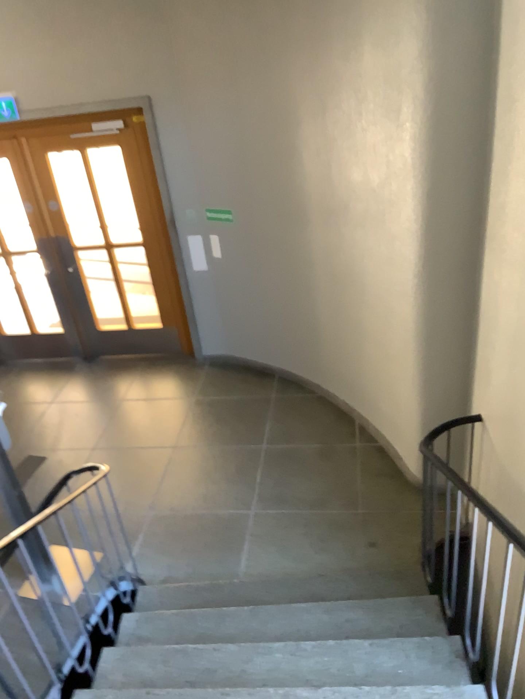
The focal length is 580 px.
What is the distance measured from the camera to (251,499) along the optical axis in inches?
162

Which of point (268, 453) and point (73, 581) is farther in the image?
point (268, 453)

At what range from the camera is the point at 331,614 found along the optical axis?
2881 millimetres

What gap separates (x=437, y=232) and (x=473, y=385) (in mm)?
914

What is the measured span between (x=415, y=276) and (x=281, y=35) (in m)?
1.87

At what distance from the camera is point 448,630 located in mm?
2662

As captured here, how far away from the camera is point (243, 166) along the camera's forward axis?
15.2ft

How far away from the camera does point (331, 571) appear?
338cm

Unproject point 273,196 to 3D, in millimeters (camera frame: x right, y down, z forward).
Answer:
(94, -1128, 4535)

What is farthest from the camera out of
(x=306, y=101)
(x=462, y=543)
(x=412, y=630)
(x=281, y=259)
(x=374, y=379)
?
(x=281, y=259)

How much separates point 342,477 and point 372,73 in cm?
263

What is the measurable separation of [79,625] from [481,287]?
296 cm

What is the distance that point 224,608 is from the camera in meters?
3.09

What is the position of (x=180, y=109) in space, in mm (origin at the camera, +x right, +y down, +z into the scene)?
(-668, -1927, 4836)

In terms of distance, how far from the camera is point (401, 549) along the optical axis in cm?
350

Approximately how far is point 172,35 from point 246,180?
48.4 inches

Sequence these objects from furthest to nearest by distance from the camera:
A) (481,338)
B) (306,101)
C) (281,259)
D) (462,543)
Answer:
(281,259), (306,101), (481,338), (462,543)

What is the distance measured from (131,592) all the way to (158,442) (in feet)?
4.93

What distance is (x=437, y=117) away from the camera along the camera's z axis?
2828 mm

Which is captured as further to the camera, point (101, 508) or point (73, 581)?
point (101, 508)

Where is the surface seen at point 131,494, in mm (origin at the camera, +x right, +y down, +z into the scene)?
(-949, 1113, 4266)

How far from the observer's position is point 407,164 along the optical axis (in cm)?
312

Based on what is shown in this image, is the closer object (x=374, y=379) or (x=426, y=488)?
(x=426, y=488)
